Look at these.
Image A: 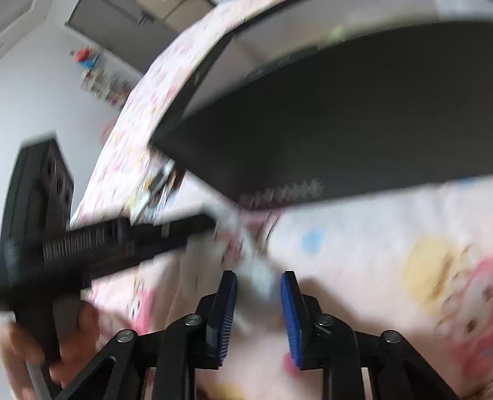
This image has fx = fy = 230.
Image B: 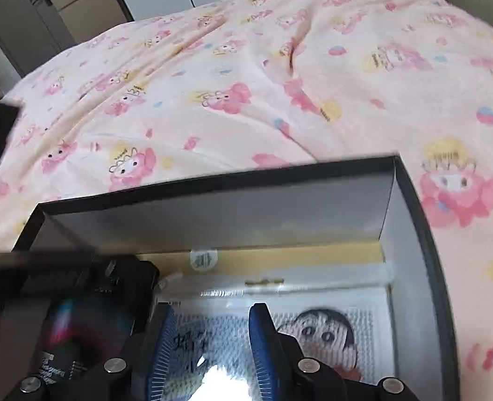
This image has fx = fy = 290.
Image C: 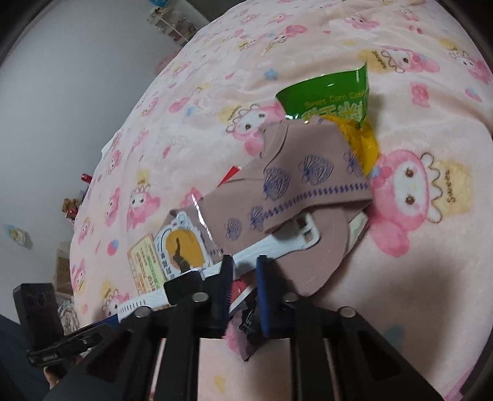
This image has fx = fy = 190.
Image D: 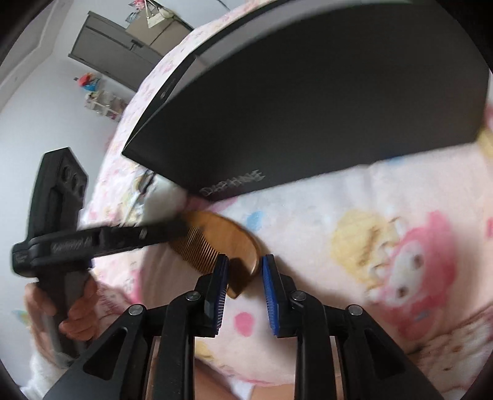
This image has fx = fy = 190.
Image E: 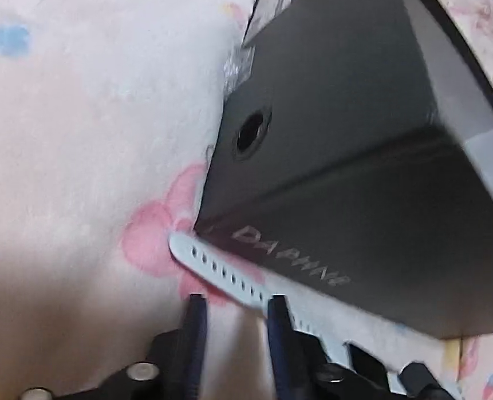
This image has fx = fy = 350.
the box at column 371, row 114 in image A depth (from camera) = 9.0 centimeters
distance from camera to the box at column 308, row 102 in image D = 7.7 centimeters
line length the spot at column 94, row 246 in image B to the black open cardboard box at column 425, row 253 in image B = 27.2 centimeters
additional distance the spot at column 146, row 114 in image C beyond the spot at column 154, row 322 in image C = 36.4 centimeters
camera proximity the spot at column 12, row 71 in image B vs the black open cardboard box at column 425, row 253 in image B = The black open cardboard box at column 425, row 253 in image B
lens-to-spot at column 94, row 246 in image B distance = 25.4 centimeters
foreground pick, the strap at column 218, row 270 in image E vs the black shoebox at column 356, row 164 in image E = The black shoebox
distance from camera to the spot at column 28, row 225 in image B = 20.3 centimeters
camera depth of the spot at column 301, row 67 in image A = 8.2 centimeters
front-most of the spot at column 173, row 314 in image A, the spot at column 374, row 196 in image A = The spot at column 374, row 196 in image A
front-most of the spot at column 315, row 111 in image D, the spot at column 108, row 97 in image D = The spot at column 315, row 111 in image D
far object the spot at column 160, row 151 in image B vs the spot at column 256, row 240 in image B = The spot at column 160, row 151 in image B
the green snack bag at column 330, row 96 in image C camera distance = 13.1 centimeters
